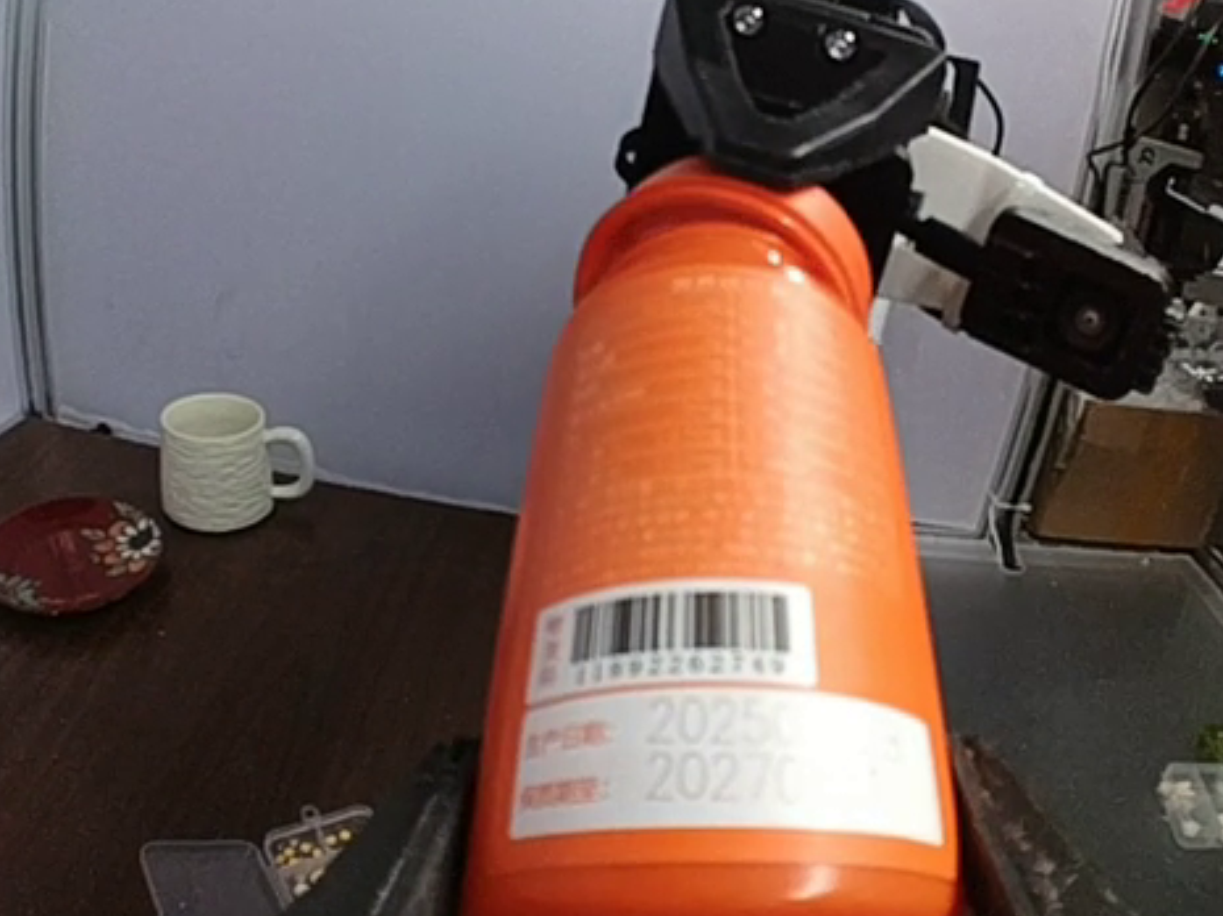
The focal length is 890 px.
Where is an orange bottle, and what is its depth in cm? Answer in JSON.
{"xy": [716, 751], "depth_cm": 6.9}
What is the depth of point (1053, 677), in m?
0.629
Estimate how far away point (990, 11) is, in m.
0.699
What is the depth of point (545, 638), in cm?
8.3
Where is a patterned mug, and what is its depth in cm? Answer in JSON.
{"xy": [219, 485], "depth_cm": 62.5}
